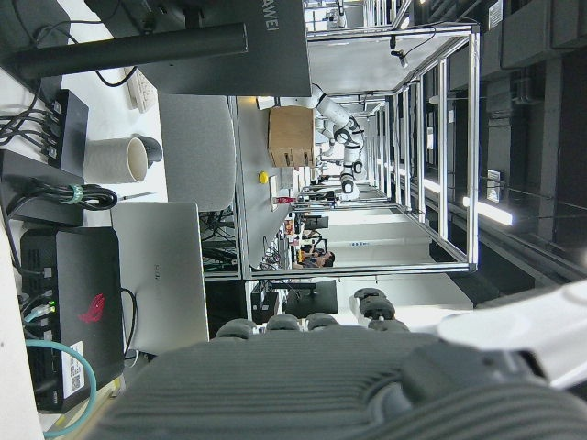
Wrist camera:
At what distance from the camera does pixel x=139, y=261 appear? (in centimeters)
About 88.6 cm.
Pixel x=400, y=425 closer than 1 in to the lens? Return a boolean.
false
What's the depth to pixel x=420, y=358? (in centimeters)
8.2 cm, roughly.
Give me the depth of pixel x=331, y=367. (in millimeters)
94 mm or so.
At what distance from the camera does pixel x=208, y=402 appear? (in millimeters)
Maybe 90 mm.
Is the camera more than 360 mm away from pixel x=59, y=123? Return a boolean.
true
